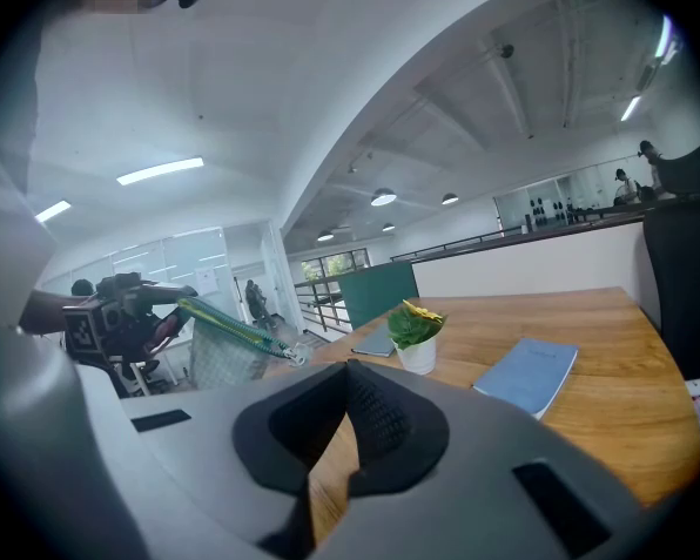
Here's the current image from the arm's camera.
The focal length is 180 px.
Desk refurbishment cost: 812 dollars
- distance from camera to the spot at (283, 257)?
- 3.16 m
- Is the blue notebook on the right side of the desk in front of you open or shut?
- It's shut
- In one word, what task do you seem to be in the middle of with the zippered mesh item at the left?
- Holding
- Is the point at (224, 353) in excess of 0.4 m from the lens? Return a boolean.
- false
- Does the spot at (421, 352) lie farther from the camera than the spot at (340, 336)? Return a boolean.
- false
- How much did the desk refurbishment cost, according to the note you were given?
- 812 dollars
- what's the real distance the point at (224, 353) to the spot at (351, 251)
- 5.17 m
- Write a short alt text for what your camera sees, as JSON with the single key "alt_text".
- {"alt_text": "Wide-angle view past a dark gripper to a wooden desk with a potted plant and a blue notebook in a bright office"}
